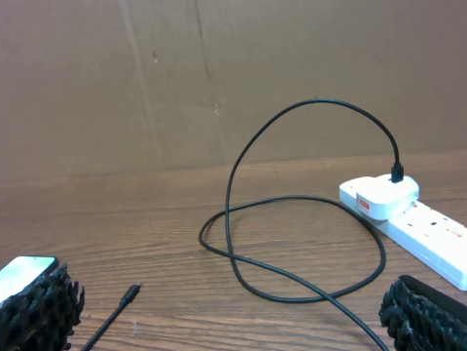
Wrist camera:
Input: How far the fingers are from the socket near x=427, y=231? Reply in plain English.
Output: Something like 0.322 metres.
